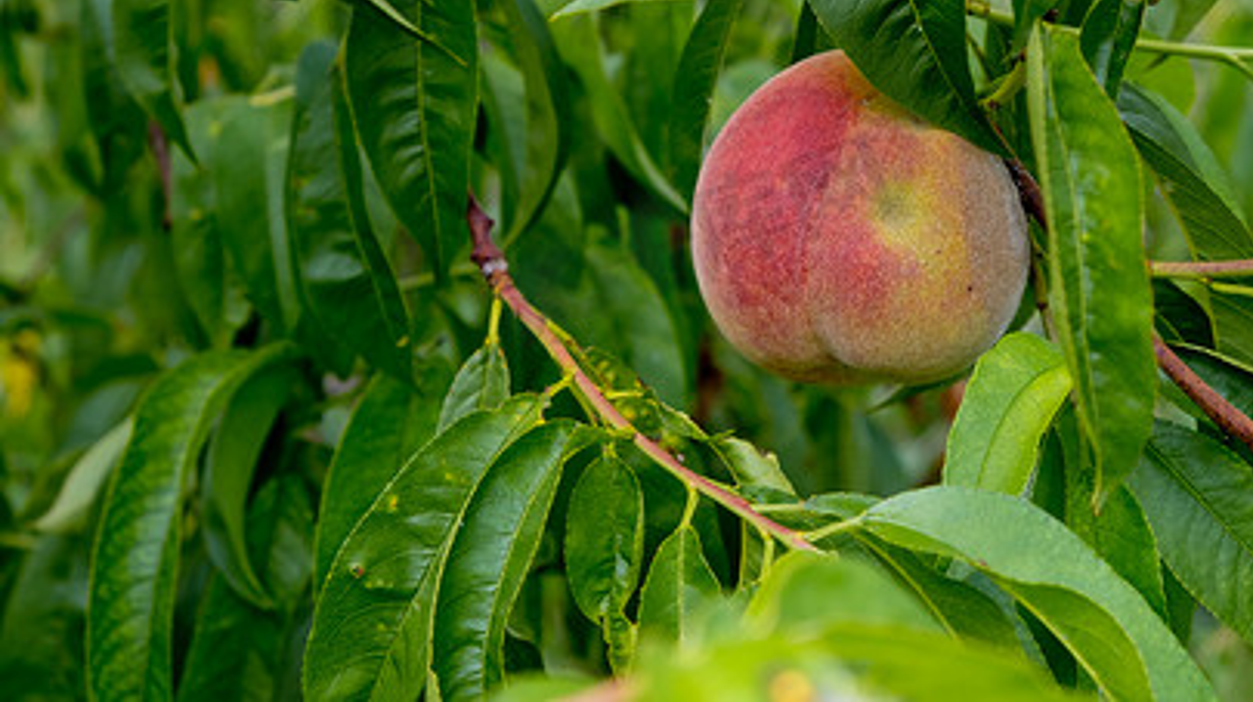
The peach @ (855, 233) measures six centimetres across.
The z-distance from the camera to the peach @ (855, 233) is forty-eight centimetres.
The vector from the peach @ (855, 233) to the green leaf @ (1096, 255) has a length of nine centimetres.
